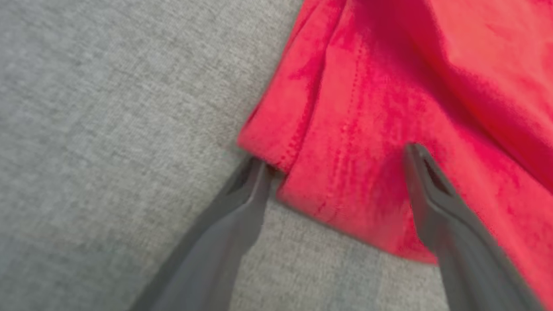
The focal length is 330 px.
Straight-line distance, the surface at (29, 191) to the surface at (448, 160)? 11.9 cm
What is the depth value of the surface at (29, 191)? 7.9 cm
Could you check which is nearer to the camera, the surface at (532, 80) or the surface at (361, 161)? the surface at (361, 161)
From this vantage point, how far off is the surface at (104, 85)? 8.8 cm
